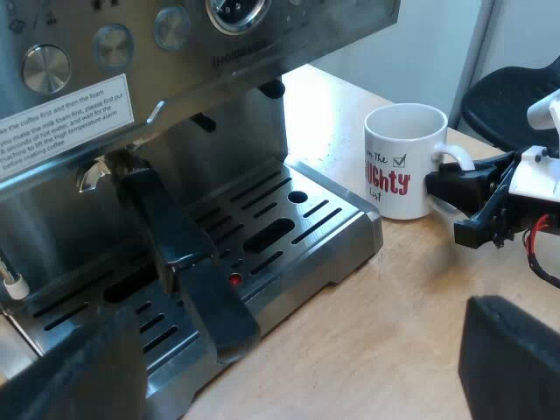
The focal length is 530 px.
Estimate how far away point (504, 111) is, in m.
1.105
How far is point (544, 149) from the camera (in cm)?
44.3
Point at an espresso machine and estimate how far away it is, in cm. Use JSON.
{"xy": [158, 203], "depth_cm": 26.1}
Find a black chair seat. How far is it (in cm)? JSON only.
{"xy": [494, 107], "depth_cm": 111.7}
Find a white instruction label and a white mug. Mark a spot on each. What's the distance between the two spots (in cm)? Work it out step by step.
White instruction label: pixel (65, 122), depth ≈ 21.9 cm
White mug: pixel (407, 148), depth ≈ 49.2 cm
Difference in the image plane ≈ 20.4 cm
Depth difference = 49.2 - 21.9 = 27.3 cm
Distance = √(difference in the image plane² + depth difference²) = √(20.4² + 27.3²) = 34.1 cm
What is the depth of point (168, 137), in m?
0.414
